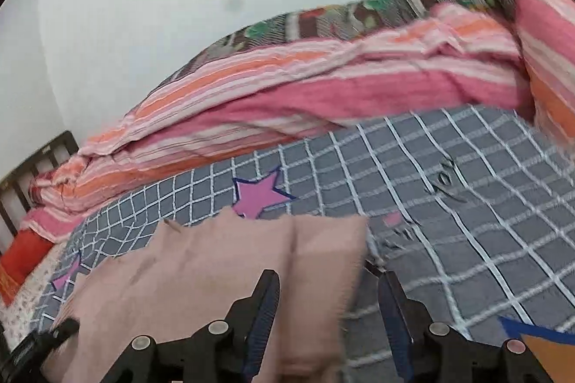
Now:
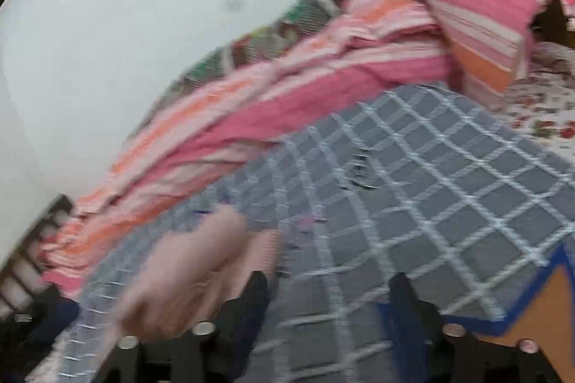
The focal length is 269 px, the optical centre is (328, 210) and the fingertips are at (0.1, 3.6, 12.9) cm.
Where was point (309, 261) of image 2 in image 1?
[418, 264]
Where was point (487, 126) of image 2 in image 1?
[562, 167]
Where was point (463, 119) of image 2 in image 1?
[540, 154]
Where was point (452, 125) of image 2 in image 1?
[531, 157]
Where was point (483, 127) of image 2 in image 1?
[558, 167]
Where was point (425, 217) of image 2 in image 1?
[523, 240]
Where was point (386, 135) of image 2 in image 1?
[471, 149]
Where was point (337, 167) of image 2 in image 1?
[420, 169]
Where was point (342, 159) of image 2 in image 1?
[421, 161]
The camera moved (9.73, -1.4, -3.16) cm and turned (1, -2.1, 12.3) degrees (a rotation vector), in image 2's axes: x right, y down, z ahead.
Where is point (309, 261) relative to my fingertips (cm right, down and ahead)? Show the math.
In image 1: (418, 264)
Lens distortion: small
Corrected for the turn = (418, 264) rotated by (-1, 2.1, -12.3) degrees = (439, 248)
Parallax in x = 439 - 309 = 130 px
Pixels from centre = 439 - 328 = 111 px
Depth = (focal length * move right - pixels from centre * move ahead) / parallax = (269 * 9.73 - 111 * (-3.16)) / 130 = (2617.37 - (-350.76)) / 130 = 2968.13 / 130 = 22.8 cm
Right of the camera = (x - centre x) * depth / focal length = (309 - 328) * 22.8 / 269 = -1.6 cm
Down from the camera = (y - centre y) * depth / focal length = (261 - 210) * 22.8 / 269 = 4.3 cm
From the fingertips = (right, down, depth) - fingertips = (-1.6, 4.3, 22.8) - (0.1, 3.6, 12.9) = (-1.7, 0.7, 9.9) cm
Would the fingertips close on that exact spot? no
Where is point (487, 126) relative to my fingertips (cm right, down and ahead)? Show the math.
In image 1: (562, 167)
Lens distortion: too large to triangulate
Estimated depth ~ 25.4 cm
Right of the camera ~ 18.0 cm
Down from the camera ~ -9.5 cm
From the fingertips = (right, down, depth) - fingertips = (18.0, -9.5, 25.4) - (0.1, 3.6, 12.9) = (17.9, -13.1, 12.5) cm
Would the fingertips close on that exact spot? no
